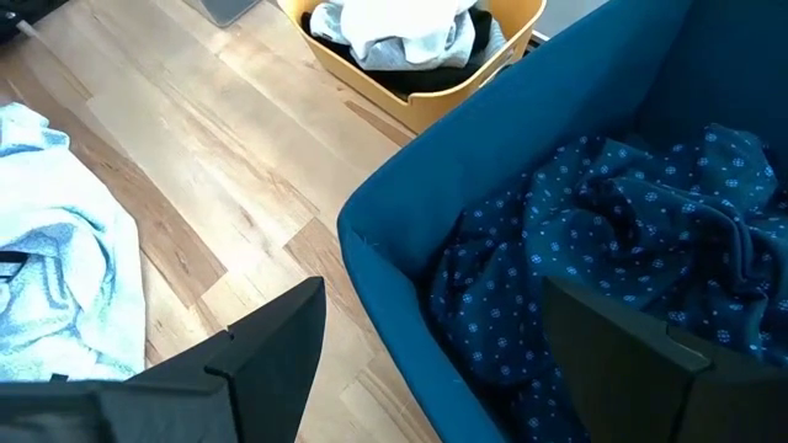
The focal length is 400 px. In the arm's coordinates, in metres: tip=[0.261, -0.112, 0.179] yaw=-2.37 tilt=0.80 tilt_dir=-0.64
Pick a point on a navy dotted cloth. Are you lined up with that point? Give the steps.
Navy dotted cloth: at (616, 234)
Going straight down, the gripper lands at: (459, 348)
Error right in the image ≈ 0.086 m
Error up in the image ≈ 0.054 m
Image right, in the arm's axes = (cos(yaw), sin(yaw)) = (cos(-2.37), sin(-2.37)) = (-0.717, -0.697)
Image up, in the arm's axes = (-sin(yaw), cos(yaw)) = (0.697, -0.717)
Move = error right × image right + error up × image up = 0.086 × (-0.717, -0.697) + 0.054 × (0.697, -0.717) = (-0.024, -0.099) m
Target = tip + move = (0.261, -0.112) + (-0.024, -0.099) = (0.237, -0.211) m
Distance to move = √((-0.024)² + (-0.099)²) = 0.102 m
Lined up (within 0.02 m)? 0.102 ≥ 0.02, so no
